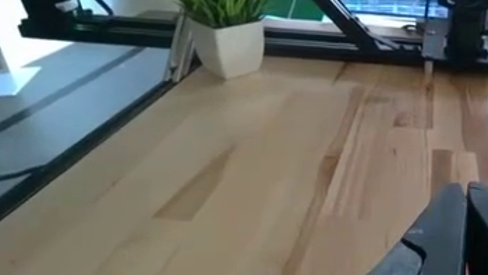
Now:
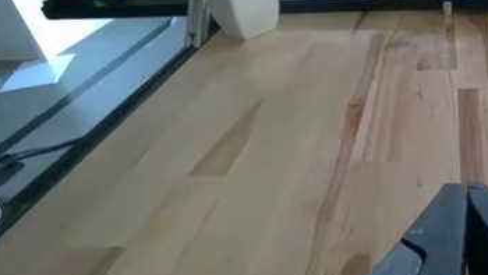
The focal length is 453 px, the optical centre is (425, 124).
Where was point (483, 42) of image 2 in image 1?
[460, 105]
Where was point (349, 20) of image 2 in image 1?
[331, 69]
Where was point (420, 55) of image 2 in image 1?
[398, 111]
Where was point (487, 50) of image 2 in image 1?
[463, 113]
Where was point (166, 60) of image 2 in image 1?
[142, 92]
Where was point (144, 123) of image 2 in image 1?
[111, 156]
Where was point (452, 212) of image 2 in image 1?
on the gripper
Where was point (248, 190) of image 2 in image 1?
[213, 237]
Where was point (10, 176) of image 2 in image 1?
out of view
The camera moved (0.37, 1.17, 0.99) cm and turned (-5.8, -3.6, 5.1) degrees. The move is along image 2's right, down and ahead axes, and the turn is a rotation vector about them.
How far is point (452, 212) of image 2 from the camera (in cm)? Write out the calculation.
In image 1: it moves with the camera, so can't triangulate
Depth ~ 8.6 cm
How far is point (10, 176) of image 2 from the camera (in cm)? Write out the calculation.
In image 1: out of view, so can't triangulate
Depth ~ 33.3 cm
